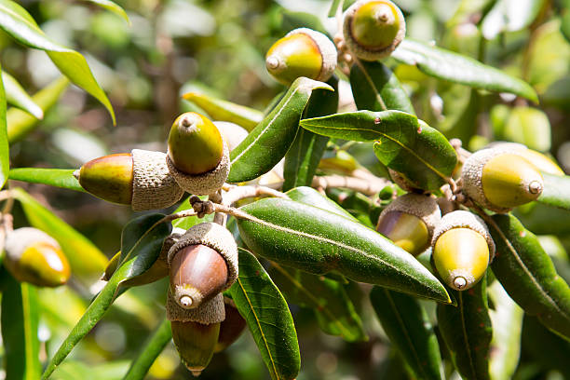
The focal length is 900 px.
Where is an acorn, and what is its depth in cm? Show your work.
Position in the image: (131, 180)
Opposite edges: (74, 171), (183, 191)
Size in the image = √((183 - 74)² + (191 - 171)²) = 111 px
Actual size ≈ 2.5 cm
Depth = focal length × actual size / size in the image = 900 × 2.5 / 111 = 20.3 cm
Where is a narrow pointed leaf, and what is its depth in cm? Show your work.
Position in the image: (332, 247)
Opposite edges: (239, 217), (446, 291)
Size in the image = √((446 - 239)² + (291 - 217)²) = 220 px
Actual size ≈ 5.0 cm
Depth = focal length × actual size / size in the image = 900 × 5.0 / 220 = 20.5 cm
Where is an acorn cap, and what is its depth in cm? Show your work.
Position in the image: (202, 179)
Opposite edges: (177, 182), (229, 169)
Size in the image = √((229 - 177)² + (182 - 169)²) = 54 px
Actual size ≈ 1.2 cm
Depth = focal length × actual size / size in the image = 900 × 1.2 / 54 = 20.0 cm
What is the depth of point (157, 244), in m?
0.209
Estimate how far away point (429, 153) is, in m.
0.220
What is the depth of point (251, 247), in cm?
21.2
